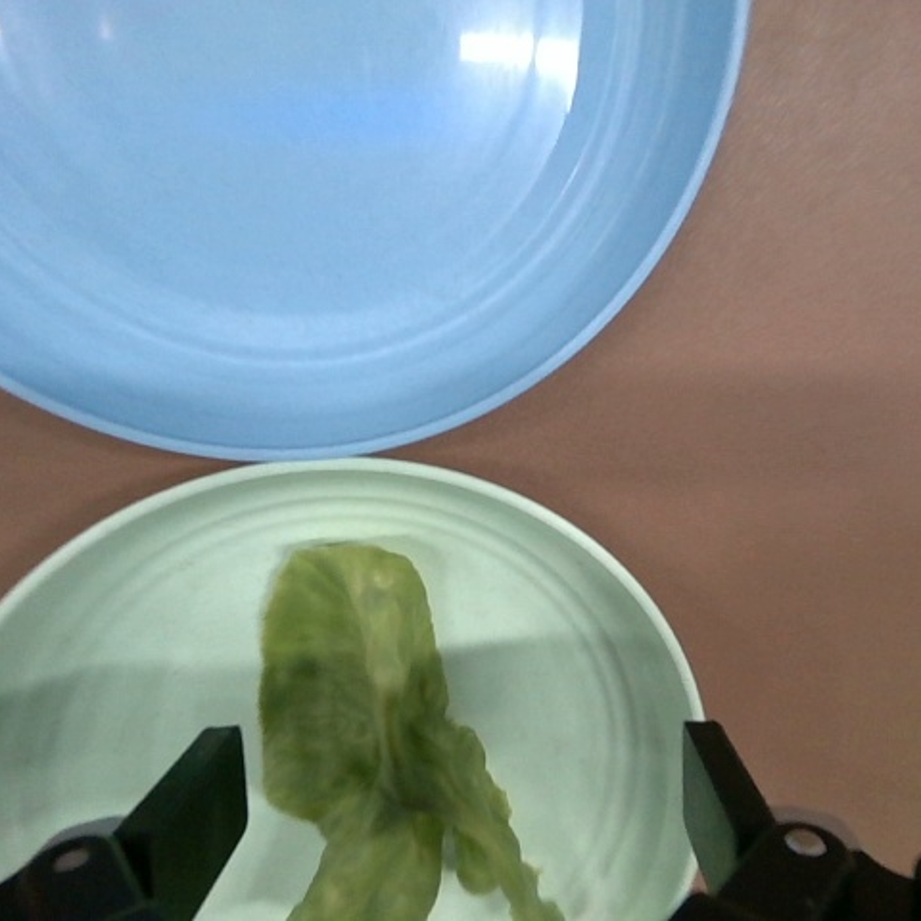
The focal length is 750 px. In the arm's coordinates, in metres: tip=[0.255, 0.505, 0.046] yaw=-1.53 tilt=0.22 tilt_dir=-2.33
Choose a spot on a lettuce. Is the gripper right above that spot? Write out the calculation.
Lettuce: pixel (371, 739)
Spot straight below the gripper: (450, 631)
Offset right in the image ≈ -0.023 m
Offset up in the image ≈ -0.013 m
Image right, in the arm's axes = (cos(yaw), sin(yaw)) = (cos(-1.53), sin(-1.53)) = (0.041, -0.999)
Image up, in the arm's axes = (-sin(yaw), cos(yaw)) = (0.999, 0.041)
Move = offset right · image right + offset up · image up = -0.023 · (0.041, -0.999) + (-0.013) · (0.999, 0.041) = (-0.014, 0.022) m
New position = tip + move = (0.255, 0.505) + (-0.014, 0.022) = (0.241, 0.527) m
Length of the move = √((-0.014)² + 0.022²) = 0.026 m
Lined up (within 0.02 m)? 0.026 ≥ 0.02, so no
